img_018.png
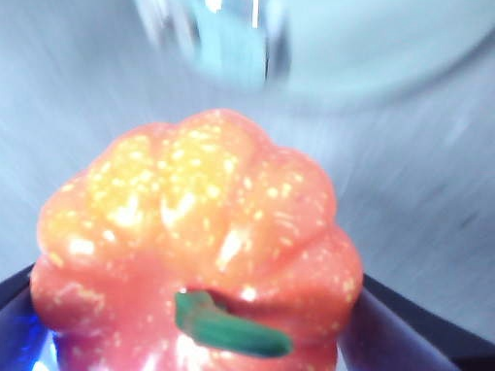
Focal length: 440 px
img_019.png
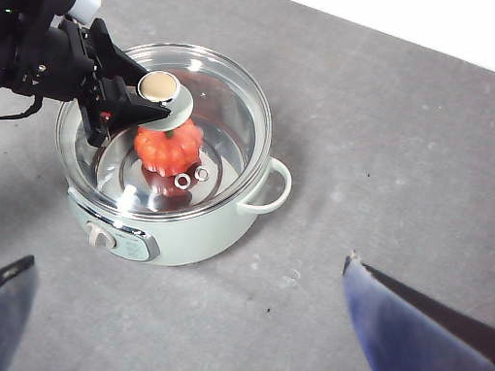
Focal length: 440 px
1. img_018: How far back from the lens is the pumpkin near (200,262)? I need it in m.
about 0.09 meters
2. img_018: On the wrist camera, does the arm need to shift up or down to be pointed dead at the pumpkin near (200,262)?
up
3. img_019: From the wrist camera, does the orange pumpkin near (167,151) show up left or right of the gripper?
left
